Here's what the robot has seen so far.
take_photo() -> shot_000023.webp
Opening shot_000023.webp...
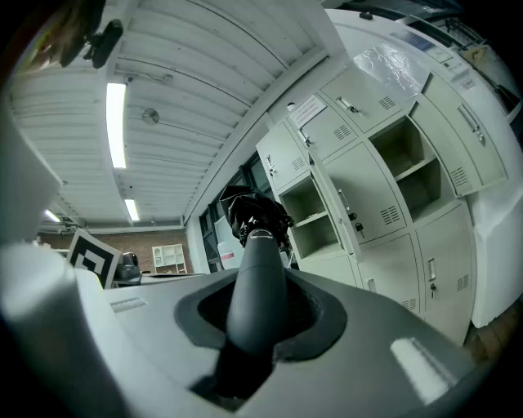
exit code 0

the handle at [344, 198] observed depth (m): 0.50
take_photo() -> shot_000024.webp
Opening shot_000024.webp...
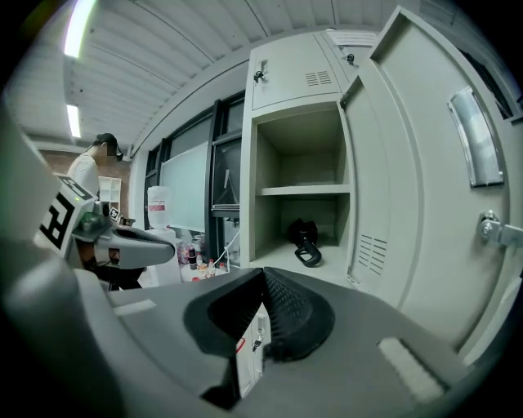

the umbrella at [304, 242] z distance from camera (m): 0.39
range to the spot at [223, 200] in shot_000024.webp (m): 1.39
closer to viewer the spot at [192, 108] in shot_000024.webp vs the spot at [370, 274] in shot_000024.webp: spot at [370, 274] in shot_000024.webp
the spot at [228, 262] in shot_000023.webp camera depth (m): 1.65
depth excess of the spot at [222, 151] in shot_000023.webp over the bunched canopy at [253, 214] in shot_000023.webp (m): 1.89
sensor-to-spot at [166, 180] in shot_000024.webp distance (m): 2.04
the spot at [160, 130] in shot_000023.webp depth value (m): 1.22
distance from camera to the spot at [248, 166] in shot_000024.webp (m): 0.32
